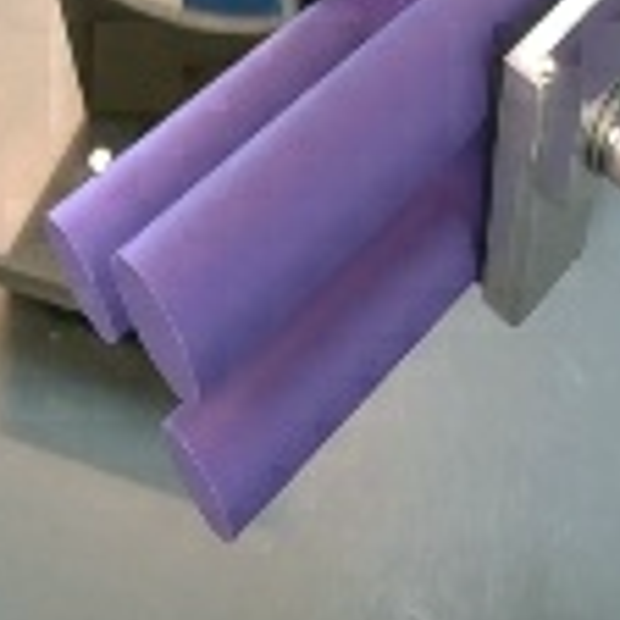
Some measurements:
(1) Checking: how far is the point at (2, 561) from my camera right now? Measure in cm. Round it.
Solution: About 31 cm.
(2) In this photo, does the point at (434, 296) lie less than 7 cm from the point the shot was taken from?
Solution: No.
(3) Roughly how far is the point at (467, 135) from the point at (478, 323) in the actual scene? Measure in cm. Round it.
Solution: About 24 cm.
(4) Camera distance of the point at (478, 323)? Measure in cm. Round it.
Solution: About 35 cm.
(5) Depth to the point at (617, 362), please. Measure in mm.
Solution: About 333 mm.
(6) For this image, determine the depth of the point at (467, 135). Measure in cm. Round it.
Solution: About 11 cm.
